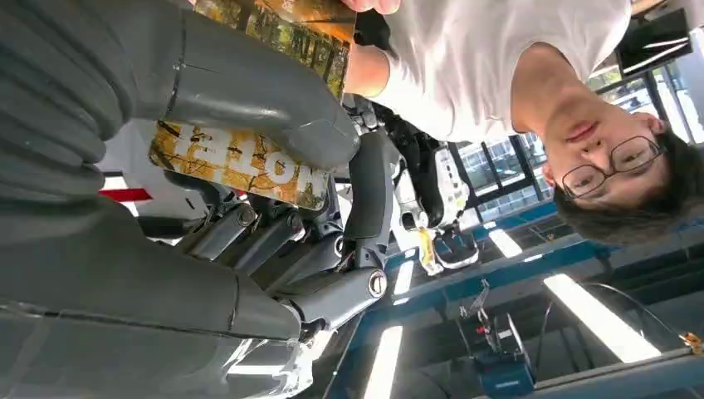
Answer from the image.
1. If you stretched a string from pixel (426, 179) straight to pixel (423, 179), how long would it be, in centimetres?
approx 1.3 centimetres
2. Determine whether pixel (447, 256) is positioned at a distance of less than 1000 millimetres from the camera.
No
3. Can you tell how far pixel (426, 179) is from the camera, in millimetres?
Around 1838 millimetres.
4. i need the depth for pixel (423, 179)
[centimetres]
Maybe 183.9 centimetres.
